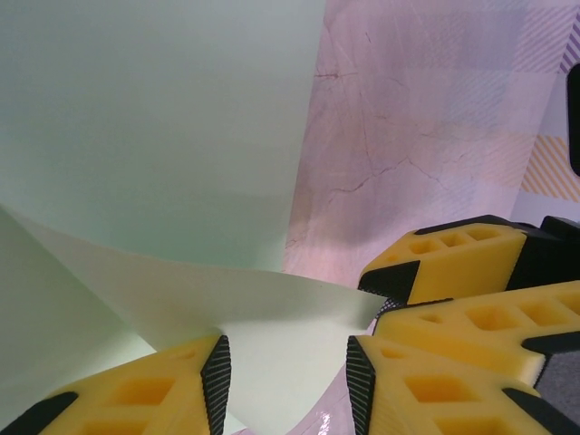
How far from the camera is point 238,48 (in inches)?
3.75

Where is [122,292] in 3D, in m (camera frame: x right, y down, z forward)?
(-0.039, 0.018, 0.085)

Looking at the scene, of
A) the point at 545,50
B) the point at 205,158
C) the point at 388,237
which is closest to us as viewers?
the point at 205,158

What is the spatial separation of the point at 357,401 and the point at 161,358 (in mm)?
46

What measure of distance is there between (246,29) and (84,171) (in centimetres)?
5.6

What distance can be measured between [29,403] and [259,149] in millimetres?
88

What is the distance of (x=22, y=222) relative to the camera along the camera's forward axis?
0.231 feet

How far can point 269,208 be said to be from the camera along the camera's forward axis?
0.405ft

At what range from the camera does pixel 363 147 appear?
6.20 inches

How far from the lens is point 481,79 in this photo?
0.806 ft

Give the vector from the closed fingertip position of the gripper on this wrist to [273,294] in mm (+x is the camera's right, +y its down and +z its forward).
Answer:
(-4, -12, 15)

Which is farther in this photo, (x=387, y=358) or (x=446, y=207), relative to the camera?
(x=446, y=207)

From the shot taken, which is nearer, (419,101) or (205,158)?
(205,158)

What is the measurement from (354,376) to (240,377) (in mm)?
54

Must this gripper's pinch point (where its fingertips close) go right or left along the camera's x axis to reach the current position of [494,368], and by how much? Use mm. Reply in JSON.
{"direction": "right", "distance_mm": 49}

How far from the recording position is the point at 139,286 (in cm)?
8.6

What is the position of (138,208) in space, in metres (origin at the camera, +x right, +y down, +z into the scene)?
(-0.036, -0.002, 0.088)

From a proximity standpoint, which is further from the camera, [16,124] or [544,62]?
[544,62]

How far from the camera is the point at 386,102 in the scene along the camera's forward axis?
16.0 centimetres

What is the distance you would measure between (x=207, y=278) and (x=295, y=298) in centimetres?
3.1

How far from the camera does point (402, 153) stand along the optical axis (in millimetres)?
188

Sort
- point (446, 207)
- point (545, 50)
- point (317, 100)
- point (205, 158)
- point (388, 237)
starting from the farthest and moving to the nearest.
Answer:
point (545, 50)
point (446, 207)
point (388, 237)
point (317, 100)
point (205, 158)

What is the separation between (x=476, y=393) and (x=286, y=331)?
0.221ft

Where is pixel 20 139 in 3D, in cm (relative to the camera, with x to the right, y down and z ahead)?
(-5.0, -1.5, 6.6)

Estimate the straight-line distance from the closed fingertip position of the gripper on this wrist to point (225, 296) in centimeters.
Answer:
2.3

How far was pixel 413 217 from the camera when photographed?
228 mm

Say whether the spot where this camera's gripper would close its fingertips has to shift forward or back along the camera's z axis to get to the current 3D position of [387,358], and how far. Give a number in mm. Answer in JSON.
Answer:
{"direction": "back", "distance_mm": 18}
